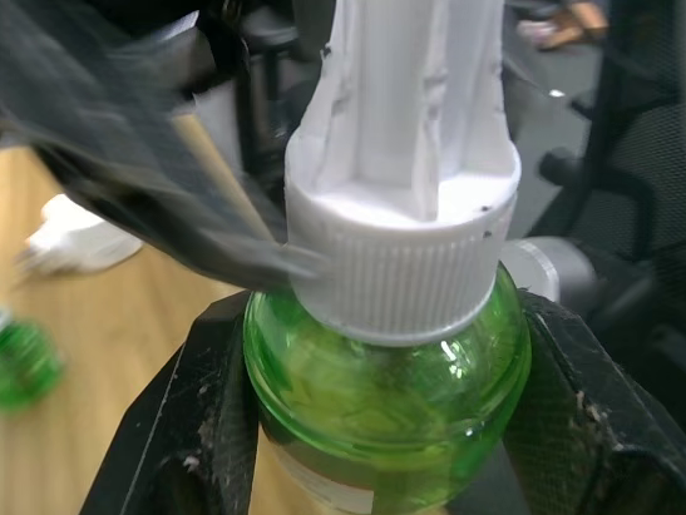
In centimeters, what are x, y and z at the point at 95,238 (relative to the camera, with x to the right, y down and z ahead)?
(-16.6, -1.3, 32.3)

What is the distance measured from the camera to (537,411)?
0.070 metres

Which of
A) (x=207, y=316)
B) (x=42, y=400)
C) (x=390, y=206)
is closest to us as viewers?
(x=390, y=206)

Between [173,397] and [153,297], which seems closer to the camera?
[173,397]

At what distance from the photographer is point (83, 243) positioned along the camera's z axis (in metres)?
0.321

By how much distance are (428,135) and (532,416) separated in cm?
4.4

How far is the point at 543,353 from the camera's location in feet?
0.226

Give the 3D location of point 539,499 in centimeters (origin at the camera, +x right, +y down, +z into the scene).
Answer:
(2.8, 3.4, 7.0)

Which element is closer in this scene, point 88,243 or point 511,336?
point 511,336

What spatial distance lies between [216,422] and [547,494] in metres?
0.046

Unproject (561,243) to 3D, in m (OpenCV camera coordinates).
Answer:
(0.154, -0.010, 0.351)

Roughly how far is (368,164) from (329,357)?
24 mm

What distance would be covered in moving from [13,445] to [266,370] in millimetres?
255

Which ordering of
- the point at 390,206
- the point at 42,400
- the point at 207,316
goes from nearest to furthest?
the point at 390,206, the point at 207,316, the point at 42,400

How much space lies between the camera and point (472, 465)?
0.070 m

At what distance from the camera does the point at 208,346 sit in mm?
68

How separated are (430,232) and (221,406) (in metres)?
0.033

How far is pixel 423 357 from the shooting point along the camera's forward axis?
0.061 meters

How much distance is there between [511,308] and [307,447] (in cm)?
3.4

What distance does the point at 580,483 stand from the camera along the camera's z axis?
0.062 metres

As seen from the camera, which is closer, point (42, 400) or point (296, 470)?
point (296, 470)

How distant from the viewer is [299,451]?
6.8 cm

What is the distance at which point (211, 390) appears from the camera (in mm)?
61
